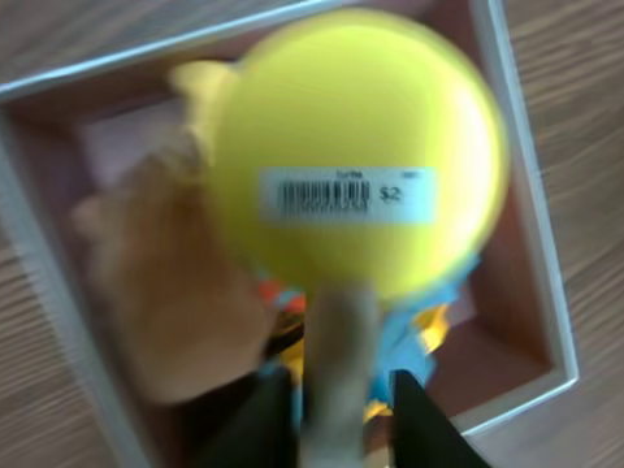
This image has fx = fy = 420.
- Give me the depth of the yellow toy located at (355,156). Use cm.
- Roughly 7.3 cm
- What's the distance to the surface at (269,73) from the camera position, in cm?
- Roughly 7.4 cm
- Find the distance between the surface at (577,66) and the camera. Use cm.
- Roughly 26.0 cm
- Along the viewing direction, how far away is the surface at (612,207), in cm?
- Roughly 27.9 cm
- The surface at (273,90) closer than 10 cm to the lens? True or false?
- True
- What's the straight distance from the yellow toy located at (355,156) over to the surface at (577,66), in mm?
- Roughly 266 mm
